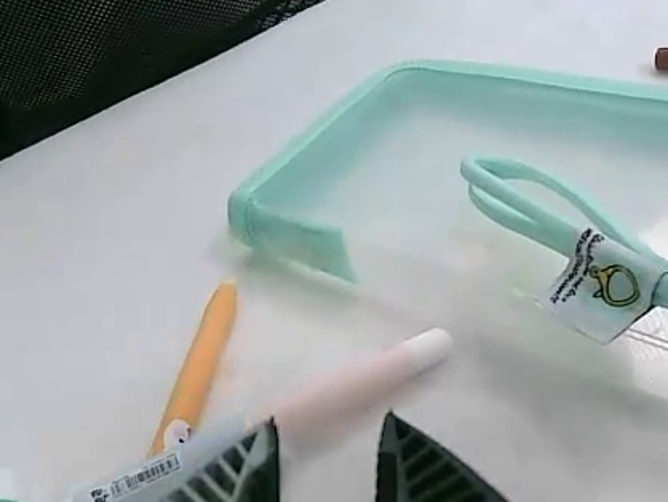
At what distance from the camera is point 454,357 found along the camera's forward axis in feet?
0.805

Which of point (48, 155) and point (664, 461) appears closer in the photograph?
point (664, 461)

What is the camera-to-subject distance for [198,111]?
0.428 metres

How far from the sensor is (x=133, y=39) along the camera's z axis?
0.735 m

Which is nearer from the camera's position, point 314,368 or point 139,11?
point 314,368

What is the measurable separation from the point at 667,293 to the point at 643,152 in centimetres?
11.2

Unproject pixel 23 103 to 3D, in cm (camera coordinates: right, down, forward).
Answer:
(-31.3, -14.8, 73.6)

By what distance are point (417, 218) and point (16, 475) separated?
0.186 m

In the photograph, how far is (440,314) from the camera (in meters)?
0.261

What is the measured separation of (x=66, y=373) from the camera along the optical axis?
297 mm

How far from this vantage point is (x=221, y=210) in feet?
1.145

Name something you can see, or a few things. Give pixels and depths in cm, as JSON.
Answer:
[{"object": "pink pen", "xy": [352, 387], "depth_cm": 24.8}, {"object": "yellow pencil", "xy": [197, 368], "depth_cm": 26.2}]

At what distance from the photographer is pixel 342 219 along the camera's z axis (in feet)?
1.040

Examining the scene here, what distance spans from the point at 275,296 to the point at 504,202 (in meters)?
0.100

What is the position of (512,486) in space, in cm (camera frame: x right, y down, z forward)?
(5.2, 6.8, 20.6)

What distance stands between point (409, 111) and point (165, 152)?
139mm

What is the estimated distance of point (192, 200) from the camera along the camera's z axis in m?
0.362

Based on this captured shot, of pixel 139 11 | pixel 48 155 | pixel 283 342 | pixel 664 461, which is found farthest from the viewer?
pixel 139 11
